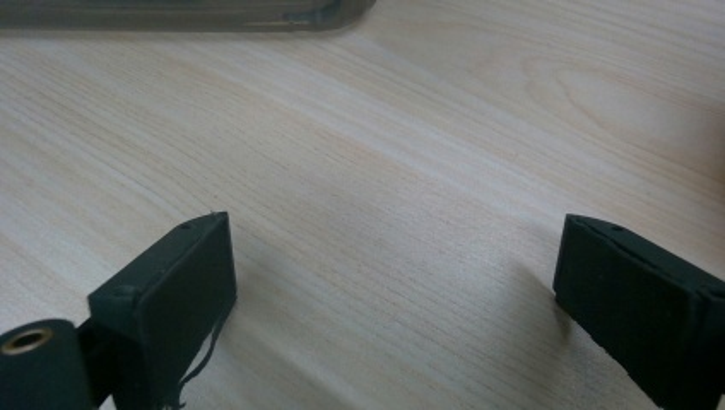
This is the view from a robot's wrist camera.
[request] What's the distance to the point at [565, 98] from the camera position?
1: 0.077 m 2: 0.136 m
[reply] 2: 0.136 m
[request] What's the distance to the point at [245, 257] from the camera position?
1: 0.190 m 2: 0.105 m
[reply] 2: 0.105 m
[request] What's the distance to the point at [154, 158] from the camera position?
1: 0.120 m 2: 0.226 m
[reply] 1: 0.120 m
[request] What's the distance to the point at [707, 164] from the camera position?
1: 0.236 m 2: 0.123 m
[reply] 2: 0.123 m
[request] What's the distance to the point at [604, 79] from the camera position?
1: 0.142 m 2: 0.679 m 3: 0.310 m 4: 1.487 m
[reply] 1: 0.142 m
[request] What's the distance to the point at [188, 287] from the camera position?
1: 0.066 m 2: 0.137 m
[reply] 1: 0.066 m
